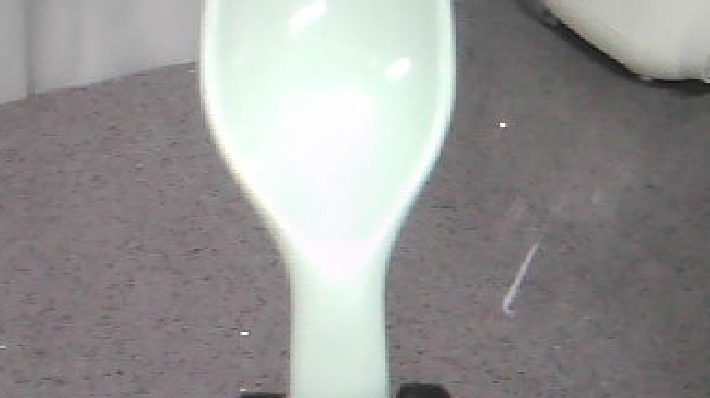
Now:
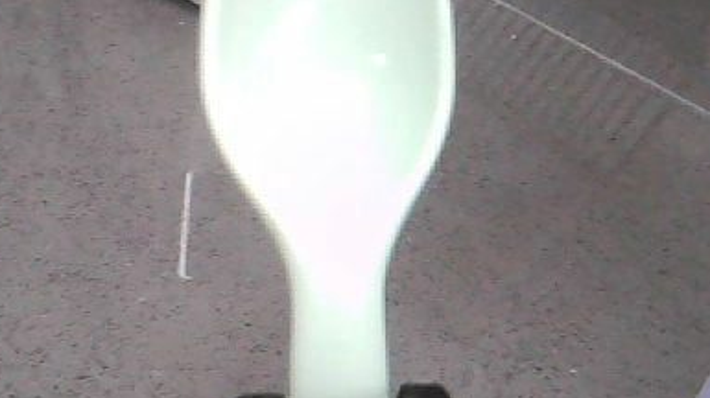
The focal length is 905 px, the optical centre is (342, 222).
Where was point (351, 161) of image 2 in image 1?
moved
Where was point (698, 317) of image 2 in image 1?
out of view
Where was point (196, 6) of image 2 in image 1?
[620, 69]
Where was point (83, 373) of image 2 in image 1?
[544, 365]
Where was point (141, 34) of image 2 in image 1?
[573, 86]
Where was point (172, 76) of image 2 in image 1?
[602, 128]
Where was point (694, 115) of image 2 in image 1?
out of view
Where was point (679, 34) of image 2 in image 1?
out of view
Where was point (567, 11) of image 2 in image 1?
out of view
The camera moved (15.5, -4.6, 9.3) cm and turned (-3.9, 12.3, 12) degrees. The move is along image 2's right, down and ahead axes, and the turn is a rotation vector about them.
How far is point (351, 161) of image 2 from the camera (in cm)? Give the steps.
Same point in image 1: it moved, so can't triangulate
Depth ≈ 13.5 cm
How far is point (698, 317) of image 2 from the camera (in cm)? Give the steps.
Same point in image 1: out of view, so can't triangulate
Depth ≈ 62.2 cm
